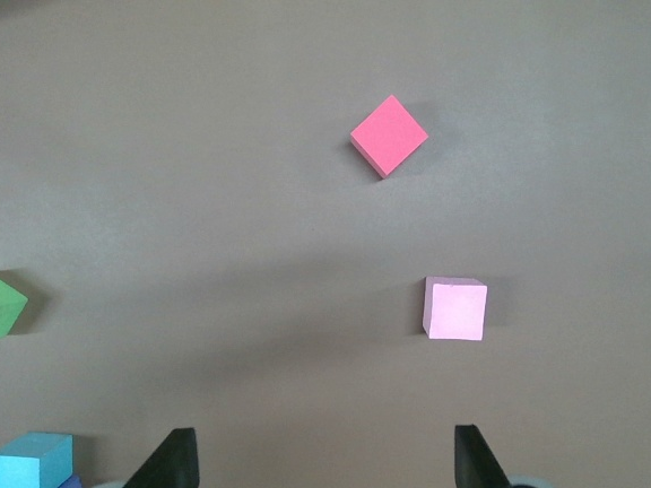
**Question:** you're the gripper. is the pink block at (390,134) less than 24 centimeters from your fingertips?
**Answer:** no

